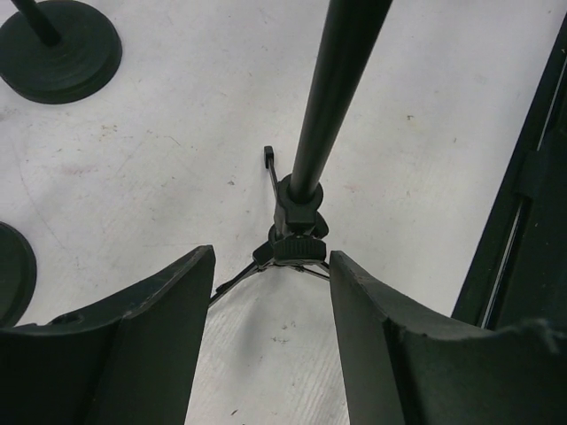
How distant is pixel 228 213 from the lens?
307 mm

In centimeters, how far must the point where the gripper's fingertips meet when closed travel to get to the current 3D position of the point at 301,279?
15.0

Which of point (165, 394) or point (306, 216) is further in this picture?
point (306, 216)

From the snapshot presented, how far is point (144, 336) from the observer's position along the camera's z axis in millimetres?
80

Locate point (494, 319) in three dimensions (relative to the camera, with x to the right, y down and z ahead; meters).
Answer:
(0.185, 0.089, 0.299)

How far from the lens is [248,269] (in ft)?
0.94

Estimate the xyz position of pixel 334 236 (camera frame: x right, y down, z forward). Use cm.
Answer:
(4.6, 1.8, 30.7)

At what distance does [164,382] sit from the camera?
0.306 feet

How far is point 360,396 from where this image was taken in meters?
0.09

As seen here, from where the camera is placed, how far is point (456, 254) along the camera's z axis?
31.0 cm

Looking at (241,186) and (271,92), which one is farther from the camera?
(271,92)

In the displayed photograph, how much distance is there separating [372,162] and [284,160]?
84 millimetres

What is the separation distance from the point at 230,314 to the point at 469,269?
0.701 ft

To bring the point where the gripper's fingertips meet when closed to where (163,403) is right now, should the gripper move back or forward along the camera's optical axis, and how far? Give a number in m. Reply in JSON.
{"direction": "back", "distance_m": 0.057}

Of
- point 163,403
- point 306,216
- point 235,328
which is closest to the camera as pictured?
point 163,403

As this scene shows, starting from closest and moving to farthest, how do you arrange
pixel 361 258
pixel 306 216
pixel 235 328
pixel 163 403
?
pixel 163 403
pixel 306 216
pixel 235 328
pixel 361 258

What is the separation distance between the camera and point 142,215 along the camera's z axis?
302 millimetres

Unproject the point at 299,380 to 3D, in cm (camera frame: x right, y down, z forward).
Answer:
(1.4, 12.8, 27.0)

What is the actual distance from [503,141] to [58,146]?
0.43 m

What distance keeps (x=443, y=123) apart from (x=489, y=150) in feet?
0.17

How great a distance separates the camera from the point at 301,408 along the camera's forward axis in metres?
0.26

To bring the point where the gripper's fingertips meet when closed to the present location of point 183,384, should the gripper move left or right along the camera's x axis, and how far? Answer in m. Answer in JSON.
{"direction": "left", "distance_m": 0.026}

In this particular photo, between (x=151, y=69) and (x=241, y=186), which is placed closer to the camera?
(x=241, y=186)

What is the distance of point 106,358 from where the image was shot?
0.06 meters

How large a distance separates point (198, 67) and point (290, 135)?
12.0cm

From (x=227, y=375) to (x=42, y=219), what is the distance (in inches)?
8.07

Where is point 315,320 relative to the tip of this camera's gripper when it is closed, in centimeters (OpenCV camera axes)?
(3.3, 6.8, 13.5)
